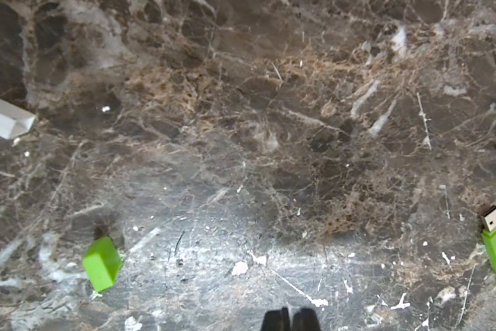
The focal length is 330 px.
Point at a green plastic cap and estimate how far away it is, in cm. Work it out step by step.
Pixel: (102, 259)
Opposite edges: (92, 243), (112, 285)
Size in pixels = √((112 - 92)² + (285 - 243)²) = 47 px
Real size ≈ 2.0 cm
Distance from the camera = focal length × real size / size in pixels = 330 × 2.0 / 47 = 14.0 cm
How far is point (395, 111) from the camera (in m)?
0.19
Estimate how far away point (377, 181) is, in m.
0.20
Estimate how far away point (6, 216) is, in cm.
15.4
